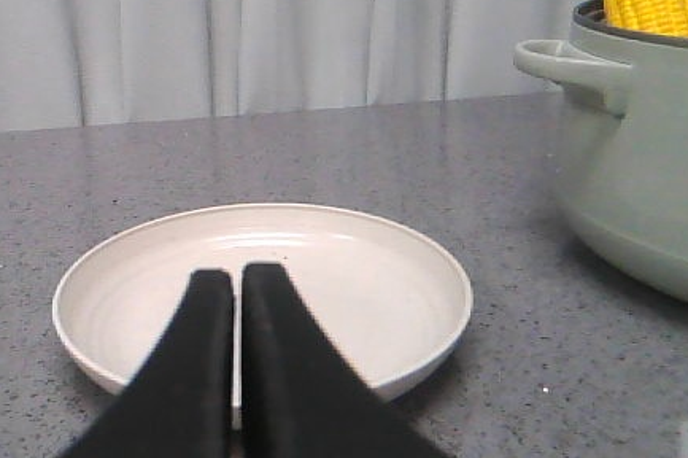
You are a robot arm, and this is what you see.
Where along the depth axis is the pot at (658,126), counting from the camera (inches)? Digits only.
14.2
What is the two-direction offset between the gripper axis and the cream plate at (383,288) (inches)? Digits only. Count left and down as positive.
[-3.2, 6.1]
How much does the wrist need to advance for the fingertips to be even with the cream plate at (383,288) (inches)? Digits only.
9.5
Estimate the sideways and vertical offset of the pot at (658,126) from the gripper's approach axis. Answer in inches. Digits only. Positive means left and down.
[-7.7, 2.4]
